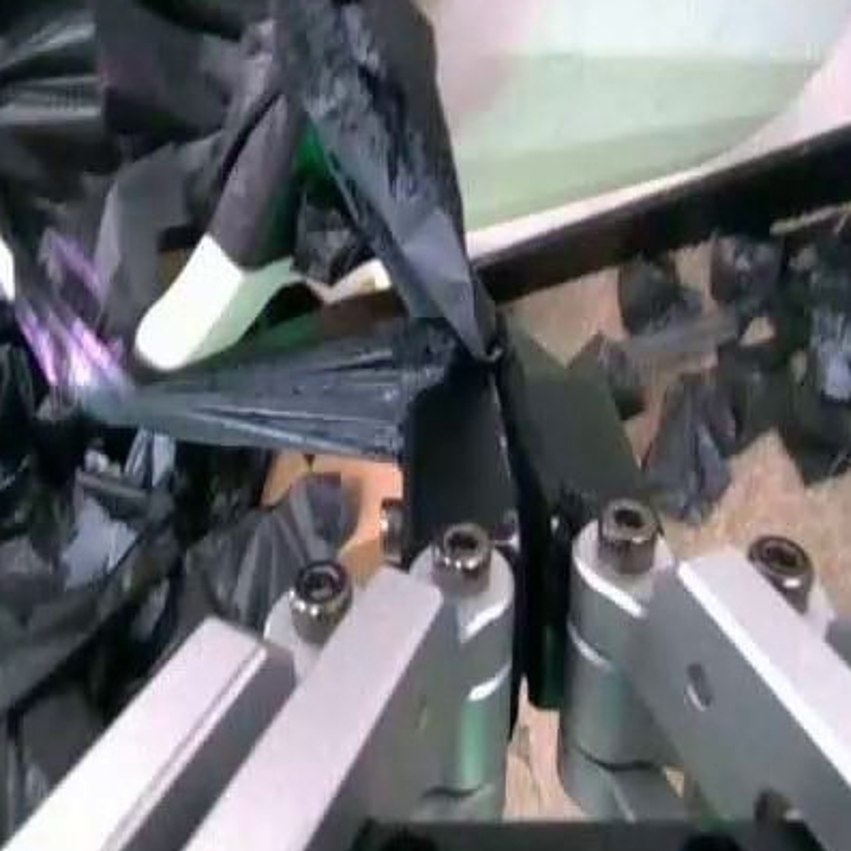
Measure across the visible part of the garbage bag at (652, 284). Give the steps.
True size ≈ 5.7 cm
Opposite edges: (644, 258), (666, 325)
Size in pixels = √((666 − 644)² + (325 − 258)²) = 71 px
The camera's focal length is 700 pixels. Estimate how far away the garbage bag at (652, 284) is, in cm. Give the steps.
Depth = focal length × true size ÷ size in pixels = 700 × 5.7 ÷ 71 = 56.2 cm
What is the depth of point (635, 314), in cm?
57.8
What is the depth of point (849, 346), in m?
0.44
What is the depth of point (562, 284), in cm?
66.8
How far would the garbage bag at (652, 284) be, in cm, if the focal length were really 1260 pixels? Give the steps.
Depth = focal length × true size ÷ size in pixels = 1260 × 5.7 ÷ 71 = 101.2 cm
